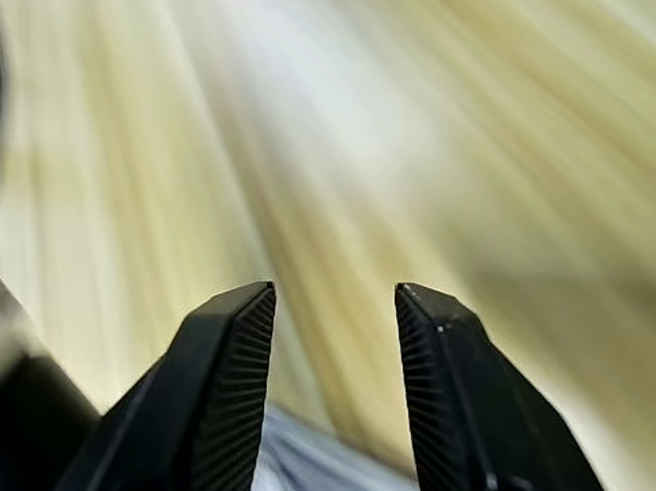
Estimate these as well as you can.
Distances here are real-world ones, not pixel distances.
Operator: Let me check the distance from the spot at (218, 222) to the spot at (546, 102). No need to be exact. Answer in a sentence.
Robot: The distance separating the spot at (218, 222) and the spot at (546, 102) is roughly 16 centimeters.
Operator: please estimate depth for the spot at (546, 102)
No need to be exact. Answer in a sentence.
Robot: The spot at (546, 102) is at a depth of 12 centimeters.
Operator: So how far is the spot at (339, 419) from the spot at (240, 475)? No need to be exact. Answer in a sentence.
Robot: The segment joining the spot at (339, 419) and the spot at (240, 475) has a length of 8 centimeters.
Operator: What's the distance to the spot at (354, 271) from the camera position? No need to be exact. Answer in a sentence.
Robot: The spot at (354, 271) is at a depth of 15 centimeters.
